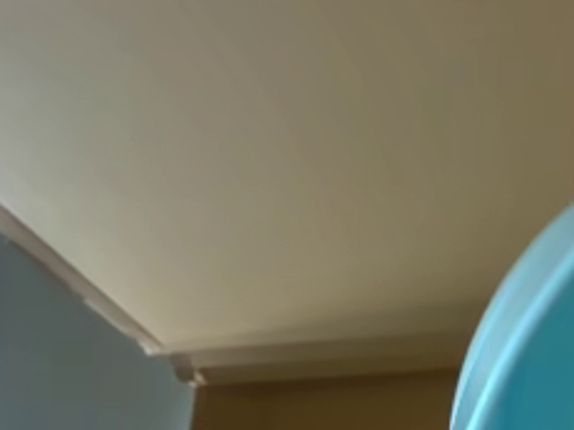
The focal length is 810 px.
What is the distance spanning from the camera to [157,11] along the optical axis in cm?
72.7

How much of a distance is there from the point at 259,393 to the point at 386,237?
1.795 ft

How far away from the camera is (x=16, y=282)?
3.097 meters

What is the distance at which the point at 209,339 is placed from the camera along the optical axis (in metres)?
1.375

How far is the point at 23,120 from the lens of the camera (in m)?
0.868

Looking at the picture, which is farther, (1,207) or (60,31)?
(1,207)

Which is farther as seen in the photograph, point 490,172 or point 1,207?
point 1,207

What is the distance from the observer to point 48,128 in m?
0.879

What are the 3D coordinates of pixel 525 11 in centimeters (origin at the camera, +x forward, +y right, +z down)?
(70.6, 21.6, -18.5)

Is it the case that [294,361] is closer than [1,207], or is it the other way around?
[1,207]

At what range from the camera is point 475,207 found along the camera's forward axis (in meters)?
1.002

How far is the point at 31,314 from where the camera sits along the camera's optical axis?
3.062 metres

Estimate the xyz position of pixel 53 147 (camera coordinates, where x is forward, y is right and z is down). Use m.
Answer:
(0.910, -0.238, -0.071)

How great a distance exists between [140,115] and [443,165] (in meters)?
0.335

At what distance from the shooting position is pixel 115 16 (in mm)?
735

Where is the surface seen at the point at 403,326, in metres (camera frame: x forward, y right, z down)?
(1.341, 0.199, 0.188)

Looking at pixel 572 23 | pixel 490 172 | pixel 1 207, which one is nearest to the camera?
pixel 572 23

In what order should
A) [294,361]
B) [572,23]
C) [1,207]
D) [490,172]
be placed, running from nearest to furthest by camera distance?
[572,23]
[490,172]
[1,207]
[294,361]

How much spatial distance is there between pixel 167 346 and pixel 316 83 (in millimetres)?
733

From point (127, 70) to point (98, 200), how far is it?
0.802ft

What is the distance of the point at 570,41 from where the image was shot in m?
0.738

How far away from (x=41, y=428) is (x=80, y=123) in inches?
92.39

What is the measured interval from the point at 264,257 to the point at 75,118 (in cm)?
35.5
